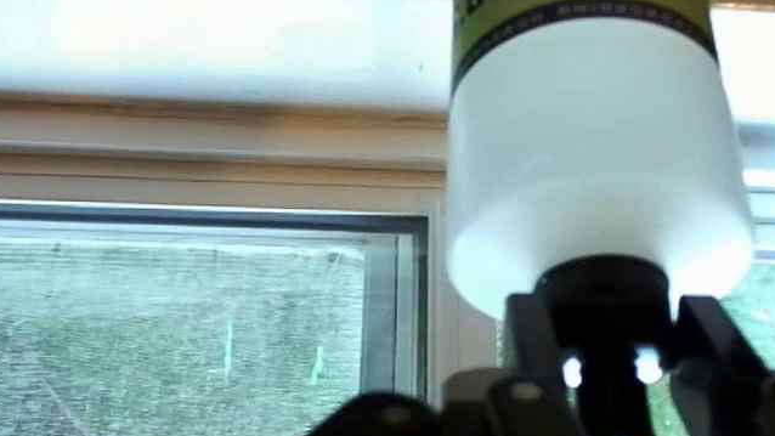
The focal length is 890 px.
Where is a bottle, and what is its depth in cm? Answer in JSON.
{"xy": [593, 166], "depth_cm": 16.3}
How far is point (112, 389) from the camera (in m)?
0.46
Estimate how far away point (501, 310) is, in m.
0.18
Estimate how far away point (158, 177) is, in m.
0.46
